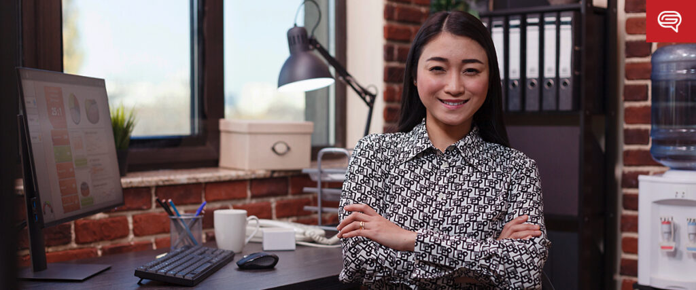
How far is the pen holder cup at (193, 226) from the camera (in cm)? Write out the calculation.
Edges: (184, 213), (184, 246)
True span across the line of sight ~ 8.6 cm
Span in pixels = 246 - 213 = 33 px
Focal length ~ 620 px
Depth = focal length * true span / span in pixels = 620 * 8.6 / 33 = 161.6 cm
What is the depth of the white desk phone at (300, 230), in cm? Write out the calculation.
Edges: (245, 228), (336, 235)
True span across the line of sight ~ 25.4 cm
Span in pixels = sqrt((336 - 245)**2 + (235 - 228)**2) = 91 px
Depth = focal length * true span / span in pixels = 620 * 25.4 / 91 = 173.1 cm
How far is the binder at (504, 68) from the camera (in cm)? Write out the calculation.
Edges: (504, 18), (504, 109)
True span across the line of sight ~ 34.2 cm
Span in pixels = 109 - 18 = 91 px
Depth = focal length * true span / span in pixels = 620 * 34.2 / 91 = 233.0 cm
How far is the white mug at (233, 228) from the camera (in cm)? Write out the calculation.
Edges: (213, 228), (259, 228)
True span across the line of sight ~ 12.0 cm
Span in pixels = 259 - 213 = 46 px
Depth = focal length * true span / span in pixels = 620 * 12.0 / 46 = 161.7 cm
